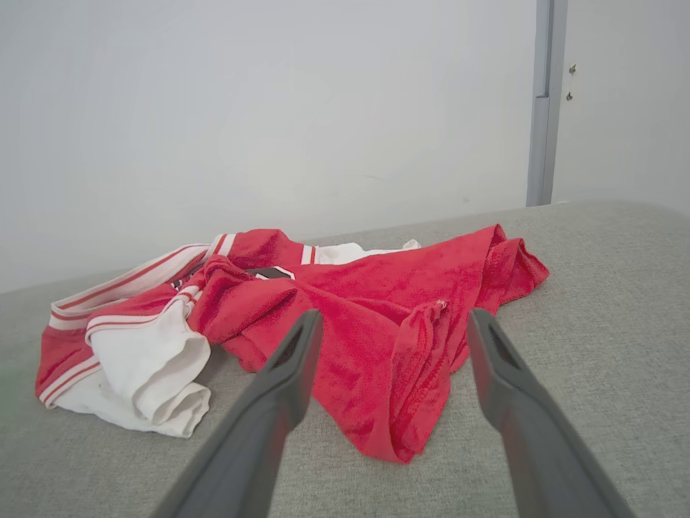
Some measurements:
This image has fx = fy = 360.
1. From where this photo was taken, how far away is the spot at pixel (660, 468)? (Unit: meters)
0.15 meters.
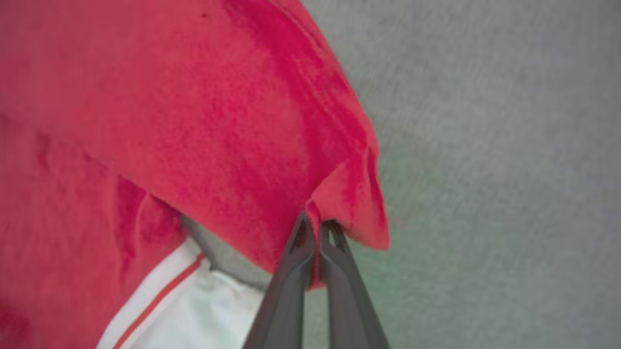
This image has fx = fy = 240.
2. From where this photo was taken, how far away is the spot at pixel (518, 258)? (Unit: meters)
0.17 meters.
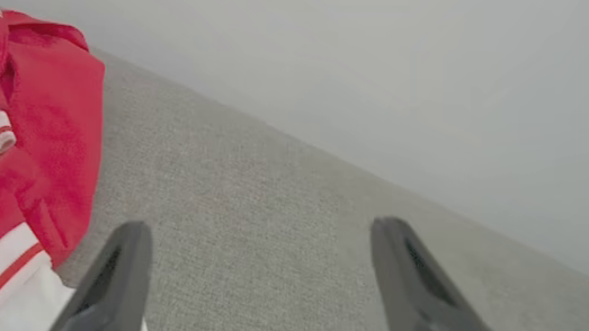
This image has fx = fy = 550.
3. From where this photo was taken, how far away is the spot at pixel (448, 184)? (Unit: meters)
0.68 meters.
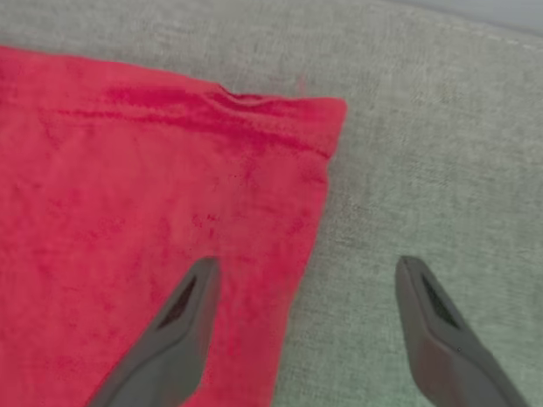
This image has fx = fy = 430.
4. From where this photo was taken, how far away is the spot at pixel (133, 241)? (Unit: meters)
0.15 meters.
